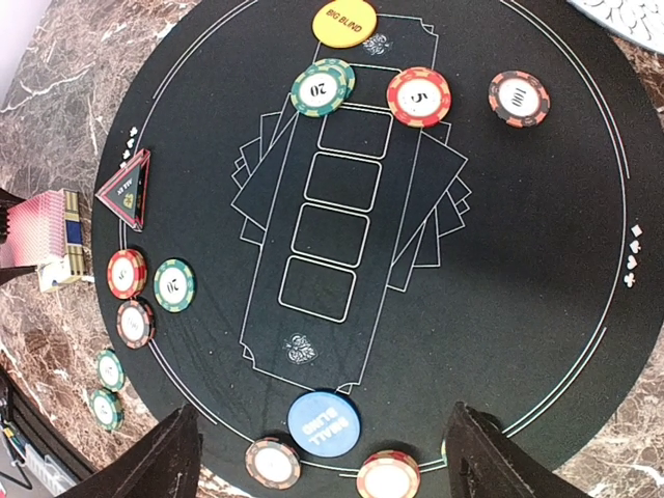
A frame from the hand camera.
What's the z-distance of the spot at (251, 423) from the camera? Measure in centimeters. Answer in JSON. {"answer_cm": 23.1}
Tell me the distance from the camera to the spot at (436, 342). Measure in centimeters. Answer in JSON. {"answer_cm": 20.3}
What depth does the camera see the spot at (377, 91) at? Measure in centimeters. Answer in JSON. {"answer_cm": 22.4}
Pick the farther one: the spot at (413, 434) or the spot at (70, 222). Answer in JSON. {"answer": "spot at (70, 222)"}
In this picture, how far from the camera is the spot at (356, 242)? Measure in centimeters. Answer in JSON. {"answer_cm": 22.1}
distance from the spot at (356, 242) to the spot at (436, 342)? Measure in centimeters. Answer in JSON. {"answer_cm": 8.0}
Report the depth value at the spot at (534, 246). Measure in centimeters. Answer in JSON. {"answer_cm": 19.0}
